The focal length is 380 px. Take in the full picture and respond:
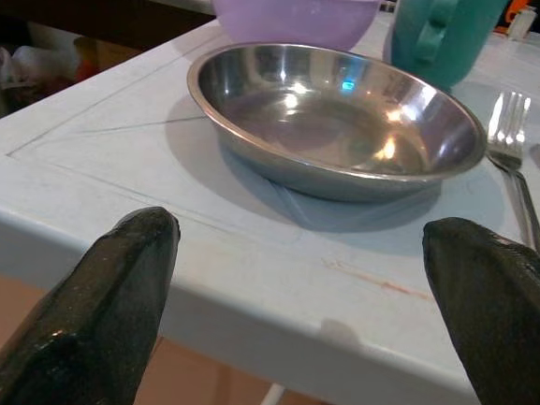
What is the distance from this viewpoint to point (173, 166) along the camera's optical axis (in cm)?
18.9

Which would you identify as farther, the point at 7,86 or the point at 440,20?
the point at 7,86

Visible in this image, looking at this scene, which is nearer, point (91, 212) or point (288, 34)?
point (91, 212)

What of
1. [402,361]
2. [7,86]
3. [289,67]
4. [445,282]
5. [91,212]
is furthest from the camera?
[7,86]

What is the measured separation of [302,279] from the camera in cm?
14.6

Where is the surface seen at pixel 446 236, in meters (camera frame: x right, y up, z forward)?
(0.043, -0.008, 0.092)

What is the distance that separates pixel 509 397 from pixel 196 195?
0.448 ft

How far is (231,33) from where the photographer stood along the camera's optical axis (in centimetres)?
31.9

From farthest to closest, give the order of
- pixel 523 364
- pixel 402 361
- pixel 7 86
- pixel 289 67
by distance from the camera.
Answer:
pixel 7 86 → pixel 289 67 → pixel 402 361 → pixel 523 364

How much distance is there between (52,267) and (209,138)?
104 mm

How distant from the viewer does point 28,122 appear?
19.6 centimetres

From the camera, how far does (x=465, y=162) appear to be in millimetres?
185

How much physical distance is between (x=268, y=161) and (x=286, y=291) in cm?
6.3

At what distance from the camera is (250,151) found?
0.175m

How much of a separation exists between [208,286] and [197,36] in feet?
0.917

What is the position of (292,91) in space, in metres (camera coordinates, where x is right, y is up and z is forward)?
(0.015, 0.076, 0.259)

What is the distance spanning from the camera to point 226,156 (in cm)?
20.4

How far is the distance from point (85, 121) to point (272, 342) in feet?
0.517

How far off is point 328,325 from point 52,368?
95 millimetres

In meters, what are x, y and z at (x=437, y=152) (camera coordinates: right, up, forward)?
(0.100, 0.030, 0.228)

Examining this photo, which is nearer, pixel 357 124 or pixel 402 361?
pixel 402 361

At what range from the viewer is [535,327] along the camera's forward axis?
0.062 metres

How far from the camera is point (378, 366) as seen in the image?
0.126m
